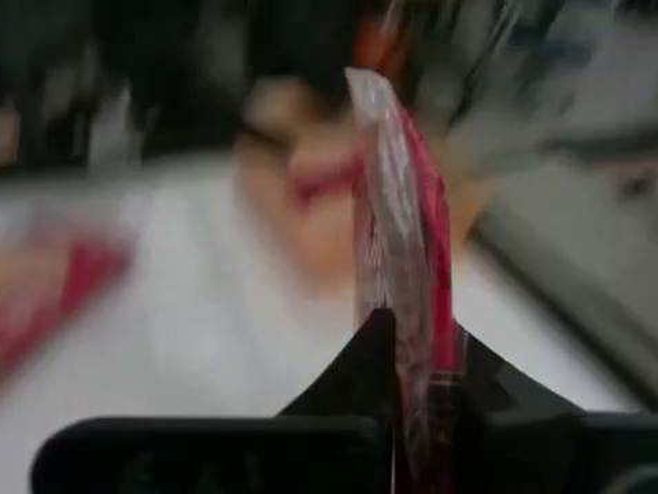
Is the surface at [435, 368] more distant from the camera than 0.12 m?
No
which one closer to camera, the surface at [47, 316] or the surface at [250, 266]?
The surface at [47, 316]
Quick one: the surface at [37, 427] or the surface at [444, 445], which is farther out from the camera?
The surface at [37, 427]
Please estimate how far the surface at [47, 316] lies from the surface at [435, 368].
Around 0.327 m
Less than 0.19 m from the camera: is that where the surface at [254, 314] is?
No
